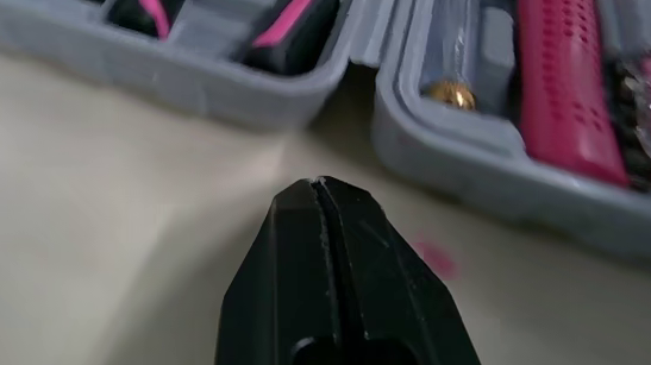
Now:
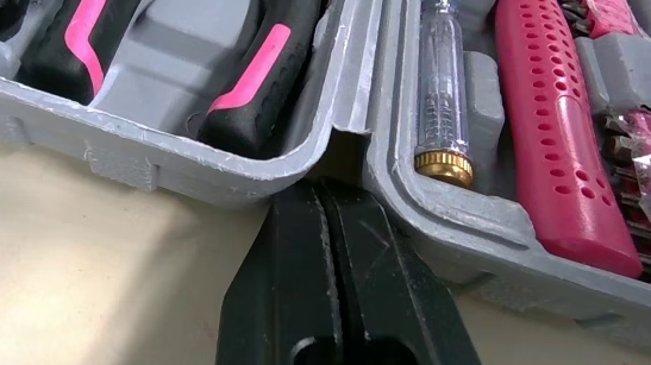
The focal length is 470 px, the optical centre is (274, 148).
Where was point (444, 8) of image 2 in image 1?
out of view
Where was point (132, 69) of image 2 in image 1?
[193, 26]
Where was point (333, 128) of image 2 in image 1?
[350, 61]
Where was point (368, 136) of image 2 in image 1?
[378, 67]
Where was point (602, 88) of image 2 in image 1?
[617, 39]
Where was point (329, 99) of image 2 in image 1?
[347, 36]
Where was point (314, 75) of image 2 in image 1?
[338, 21]
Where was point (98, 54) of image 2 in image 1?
[164, 7]
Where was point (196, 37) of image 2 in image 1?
out of view
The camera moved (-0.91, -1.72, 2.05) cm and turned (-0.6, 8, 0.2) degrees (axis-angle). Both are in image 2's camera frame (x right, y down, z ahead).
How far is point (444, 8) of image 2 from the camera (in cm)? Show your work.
Same point in image 1: out of view, so can't triangulate
Depth ~ 12.9 cm
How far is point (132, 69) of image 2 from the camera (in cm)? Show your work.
Same point in image 1: (193, 26)
Lens distortion: small
Without the rotation = (193, 26) rotated by (0.6, -8, -0.2) degrees = (122, 17)
Disparity in y = 17 - 69 = -52 px
Pixels from centre = 17 - 148 = -131 px
Depth = (focal length * move down - pixels from centre * move ahead) / disparity = (470 * (-1.72) - (-131) * 2.05) / (-52) = (-808.4 - (-268.55)) / (-52) = -539.85 / (-52) = 10.4 cm
